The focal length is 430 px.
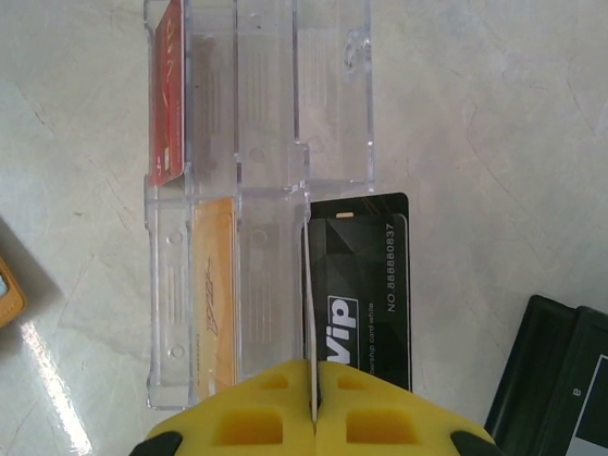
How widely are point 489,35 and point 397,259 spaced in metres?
0.183

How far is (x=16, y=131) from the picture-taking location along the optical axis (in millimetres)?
232

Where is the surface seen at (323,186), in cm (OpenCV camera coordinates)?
(1.1, -2.3, 23.7)

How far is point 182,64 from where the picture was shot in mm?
182

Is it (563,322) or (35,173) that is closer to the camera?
(563,322)

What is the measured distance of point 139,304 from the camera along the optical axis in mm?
233

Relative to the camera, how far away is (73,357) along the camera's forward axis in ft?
0.757

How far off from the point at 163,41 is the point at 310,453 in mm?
210

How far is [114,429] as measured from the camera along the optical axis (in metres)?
0.231

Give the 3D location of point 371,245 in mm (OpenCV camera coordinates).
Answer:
(22, 6, 137)

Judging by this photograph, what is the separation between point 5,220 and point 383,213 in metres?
0.210

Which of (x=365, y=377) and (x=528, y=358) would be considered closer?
(x=365, y=377)

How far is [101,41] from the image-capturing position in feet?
0.770

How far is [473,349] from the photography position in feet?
0.783

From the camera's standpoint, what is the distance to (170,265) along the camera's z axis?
23.3 cm

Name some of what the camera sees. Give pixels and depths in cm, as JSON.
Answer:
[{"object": "black-and-grey chequered board", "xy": [591, 398], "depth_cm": 19.9}]

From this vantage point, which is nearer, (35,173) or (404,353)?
(404,353)

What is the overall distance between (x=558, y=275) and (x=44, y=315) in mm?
287
